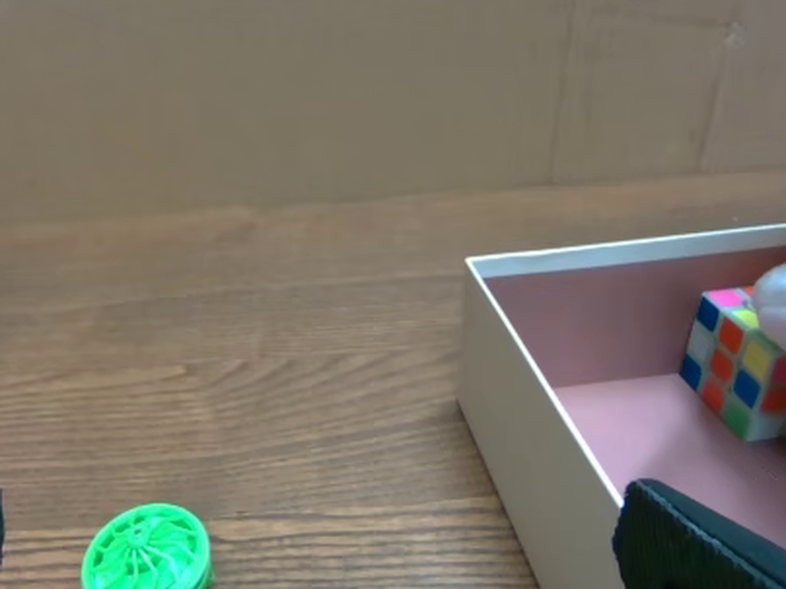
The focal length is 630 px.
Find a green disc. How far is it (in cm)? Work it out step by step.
Pixel: (148, 554)
Opposite edges: (84, 563), (209, 563)
Apparent size = 209 - 84 = 125 px
Real size ≈ 5.0 cm
Distance from the camera = focal length * real size / apparent size = 630 * 5.0 / 125 = 25.2 cm
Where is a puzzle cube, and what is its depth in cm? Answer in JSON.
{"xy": [753, 381], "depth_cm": 29.9}
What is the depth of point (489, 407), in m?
0.298
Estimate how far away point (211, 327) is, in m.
0.432
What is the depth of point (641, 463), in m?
0.306
